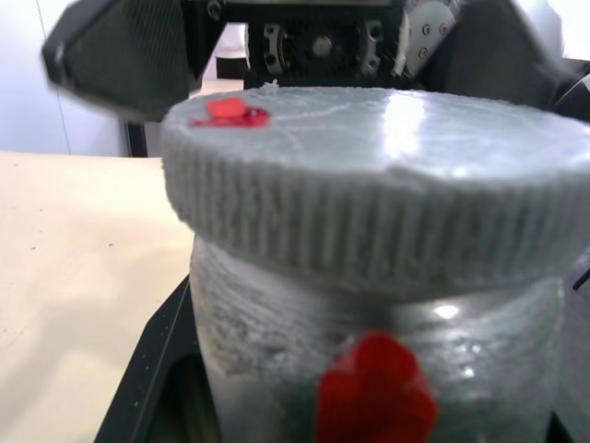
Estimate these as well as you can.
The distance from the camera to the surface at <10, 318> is 25 centimetres.
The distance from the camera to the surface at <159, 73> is 9 centimetres.
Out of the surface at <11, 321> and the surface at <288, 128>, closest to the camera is the surface at <288, 128>.
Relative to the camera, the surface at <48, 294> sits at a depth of 27 centimetres.
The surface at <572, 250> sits 6 centimetres from the camera.
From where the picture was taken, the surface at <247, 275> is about 6 centimetres away.
